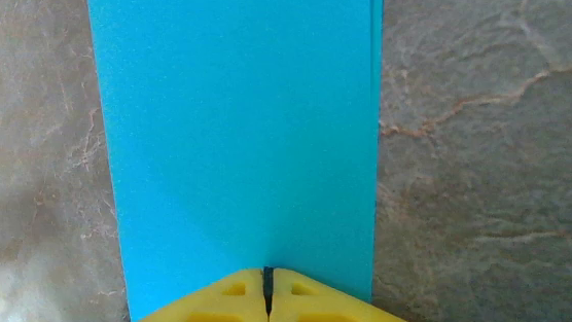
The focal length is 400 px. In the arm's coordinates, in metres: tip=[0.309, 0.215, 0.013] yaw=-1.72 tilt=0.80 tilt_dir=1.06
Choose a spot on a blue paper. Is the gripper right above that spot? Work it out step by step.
Blue paper: pixel (240, 102)
Going straight down, the gripper lands at: (279, 288)
Error right in the picture ~ -0.010 m
Error up in the picture ~ 0.043 m
Picture right, in the arm's axes = (cos(yaw), sin(yaw)) = (cos(-1.72), sin(-1.72)) = (-0.149, -0.989)
Picture up, in the arm's axes = (-sin(yaw), cos(yaw)) = (0.989, -0.149)
Move = error right * picture right + error up * picture up = -0.010 * (-0.149, -0.989) + 0.043 * (0.989, -0.149) = (0.044, 0.003) m
Goal = tip + move = (0.309, 0.215) + (0.044, 0.003) = (0.353, 0.218) m
Length of the move = sqrt(0.044**2 + 0.003**2) = 0.044 m
Lined up (within 0.02 m)? 0.044 >= 0.02, so no
